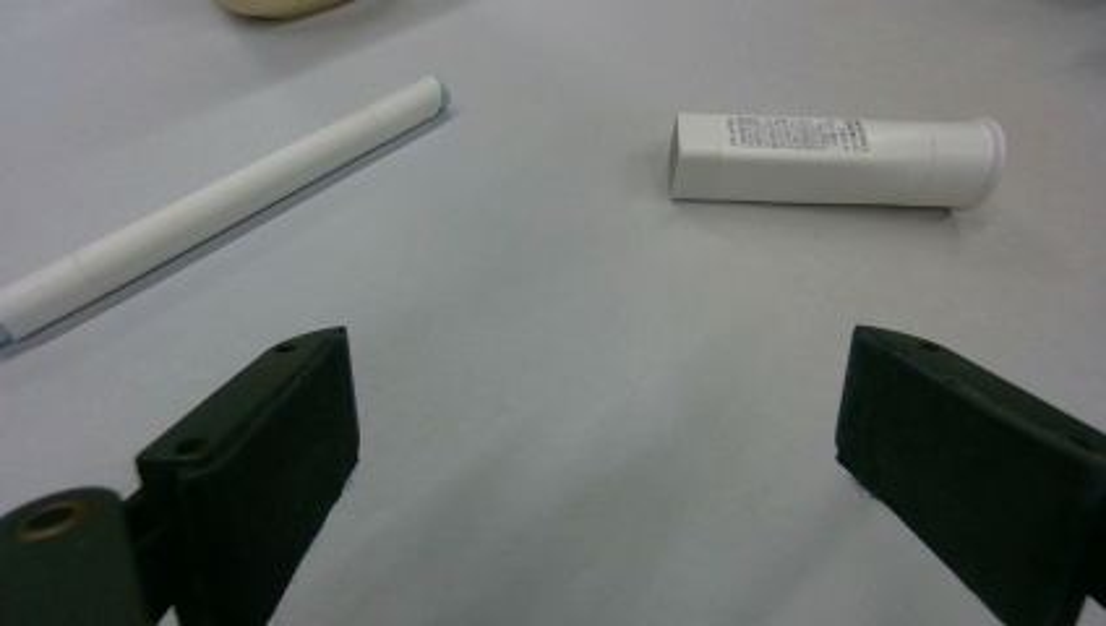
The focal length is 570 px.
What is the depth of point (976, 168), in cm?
15.7
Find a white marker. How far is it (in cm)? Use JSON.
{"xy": [79, 280], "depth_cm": 15.1}
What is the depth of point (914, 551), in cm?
12.1
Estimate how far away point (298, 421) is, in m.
0.075
